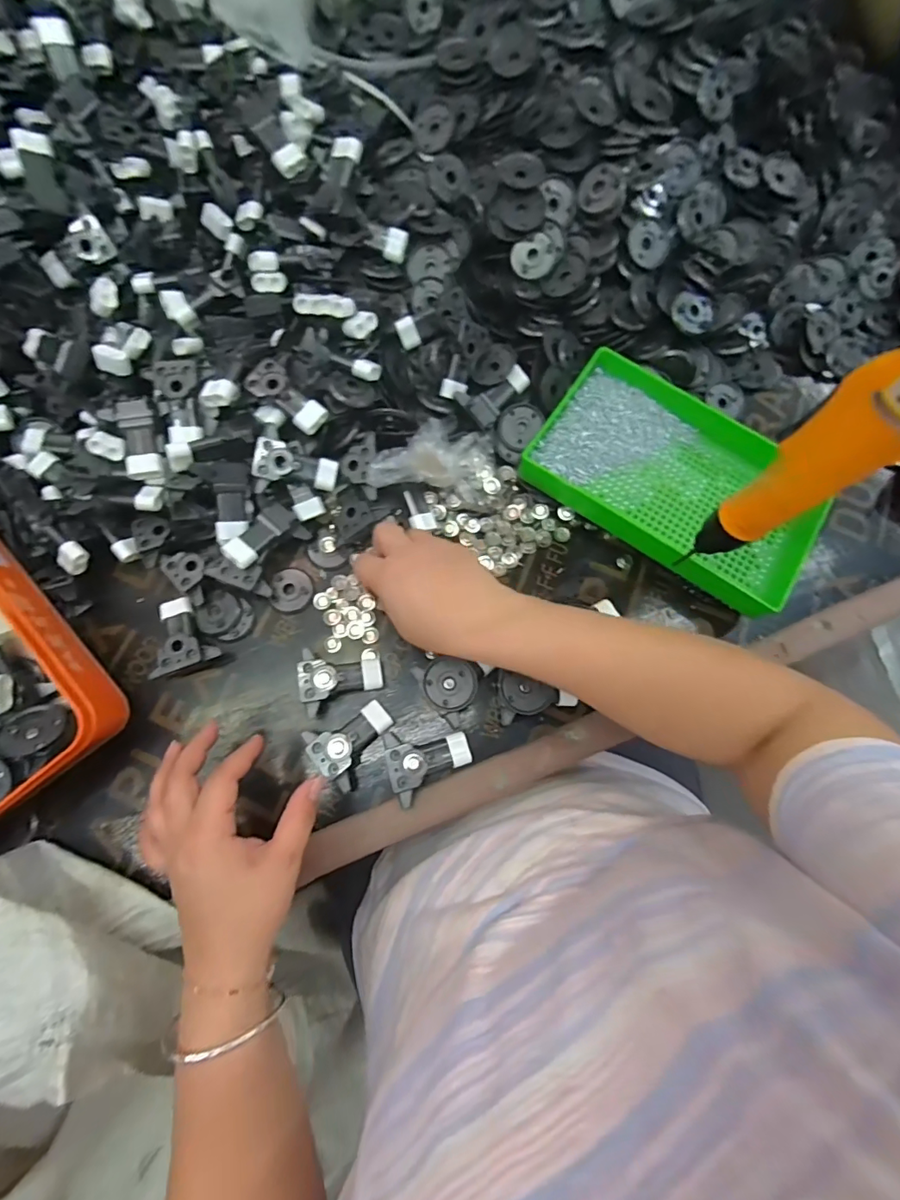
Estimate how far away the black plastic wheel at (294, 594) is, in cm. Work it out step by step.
Edges: (291, 568), (291, 614)
Real size ~ 4.1 cm
Size in the image = 614 - 568 = 46 px
Focal length ~ 500 px
Depth = focal length * real size / size in the image = 500 * 4.1 / 46 = 44.6 cm
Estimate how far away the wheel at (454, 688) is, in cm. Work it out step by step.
Edges: (422, 685), (478, 685)
Real size ~ 4.5 cm
Size in the image = 478 - 422 = 56 px
Depth = focal length * real size / size in the image = 500 * 4.5 / 56 = 40.2 cm
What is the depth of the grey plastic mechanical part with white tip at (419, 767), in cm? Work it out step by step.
Edges: (384, 761), (473, 761)
Real size ~ 6.9 cm
Size in the image = 473 - 384 = 89 px
Depth = focal length * real size / size in the image = 500 * 6.9 / 89 = 38.8 cm
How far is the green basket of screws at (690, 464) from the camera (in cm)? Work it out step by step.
Edges: (556, 406), (805, 560)
Real size ~ 25.8 cm
Size in the image = sqrt((805 - 556)**2 + (560 - 406)**2) = 293 px
Depth = focal length * real size / size in the image = 500 * 25.8 / 293 = 44.0 cm
